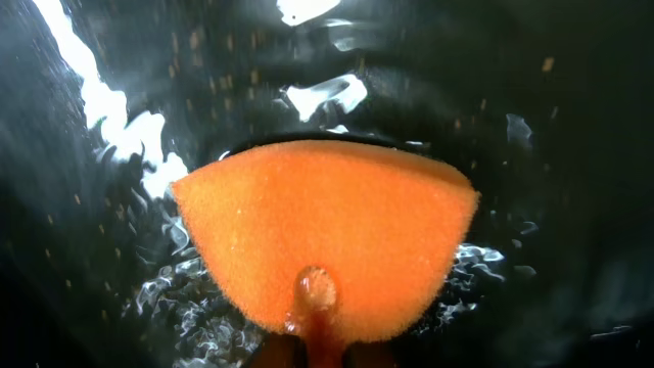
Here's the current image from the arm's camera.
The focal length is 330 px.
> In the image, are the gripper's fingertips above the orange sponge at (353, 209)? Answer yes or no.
No.
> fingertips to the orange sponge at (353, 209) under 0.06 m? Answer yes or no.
Yes.
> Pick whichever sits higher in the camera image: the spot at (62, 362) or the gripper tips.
The gripper tips.
